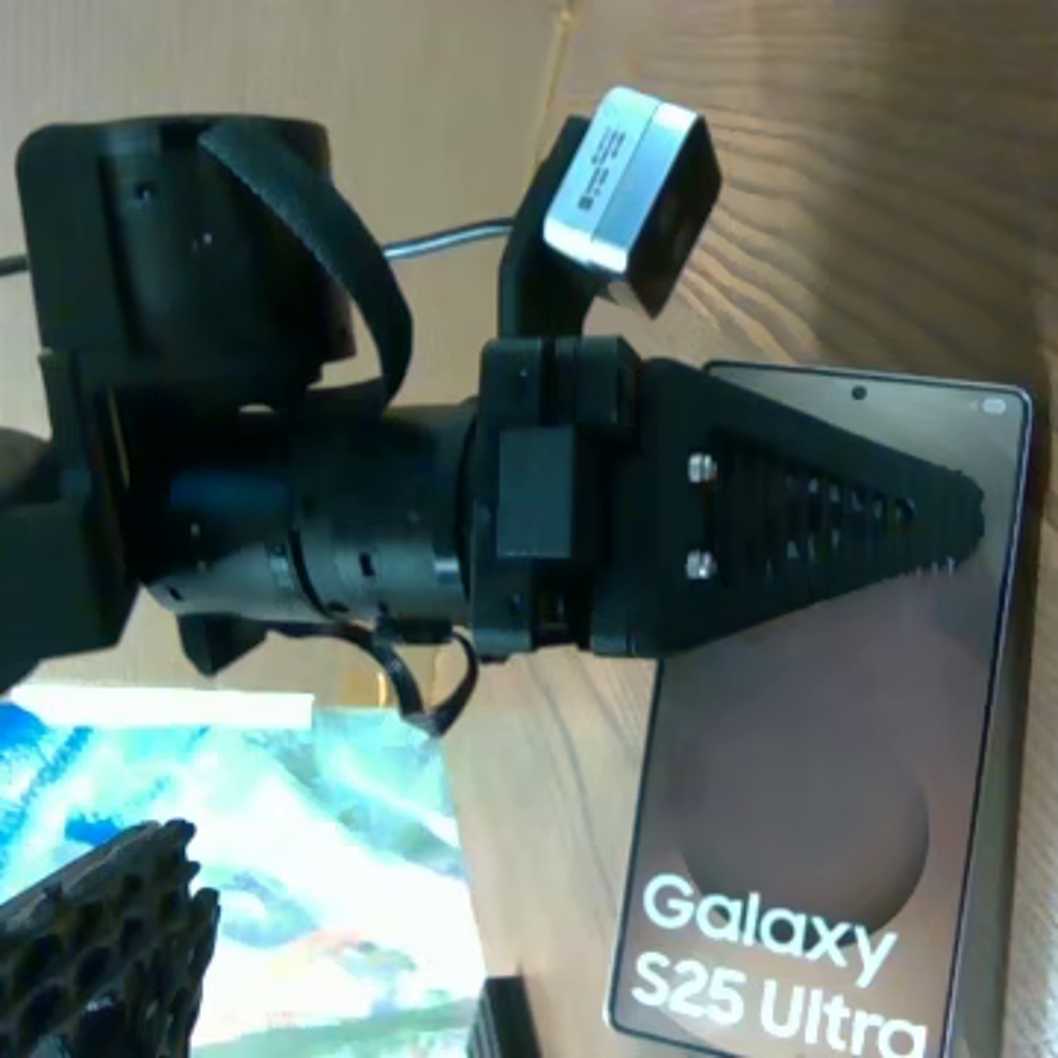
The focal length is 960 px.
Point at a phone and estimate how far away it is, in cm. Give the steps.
Position in the image: (821, 862)
Edge pixels: (654, 703), (1020, 728)
Apparent size = sqrt((1020 - 654)**2 + (728 - 703)**2) = 367 px
Actual size ~ 8.3 cm
Distance from the camera = focal length * actual size / apparent size = 960 * 8.3 / 367 = 21.7 cm
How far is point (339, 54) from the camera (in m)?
0.64
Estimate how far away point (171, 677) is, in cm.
81.3
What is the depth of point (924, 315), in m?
0.26
